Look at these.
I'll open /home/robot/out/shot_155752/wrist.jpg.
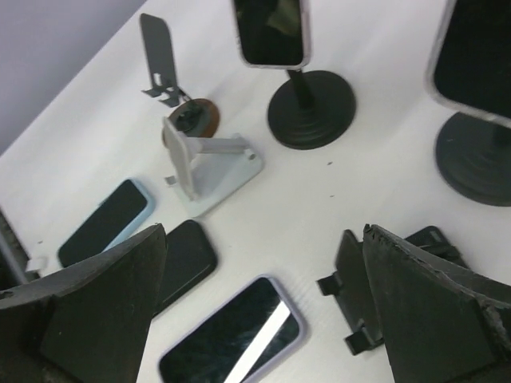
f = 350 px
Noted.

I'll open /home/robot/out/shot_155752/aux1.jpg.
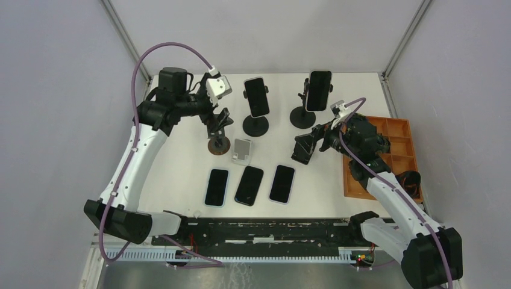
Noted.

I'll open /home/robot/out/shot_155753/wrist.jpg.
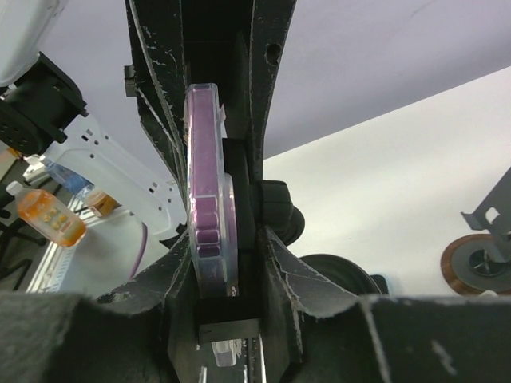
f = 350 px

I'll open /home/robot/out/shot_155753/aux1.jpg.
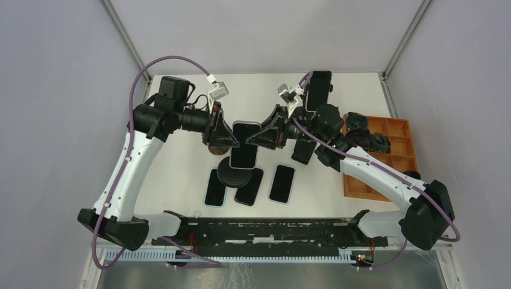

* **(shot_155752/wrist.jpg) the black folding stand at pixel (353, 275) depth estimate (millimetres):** 262
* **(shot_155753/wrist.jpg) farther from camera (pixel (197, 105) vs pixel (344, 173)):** pixel (344, 173)
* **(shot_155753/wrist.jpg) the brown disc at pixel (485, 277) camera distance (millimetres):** 412
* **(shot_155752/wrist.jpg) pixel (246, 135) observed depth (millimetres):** 454
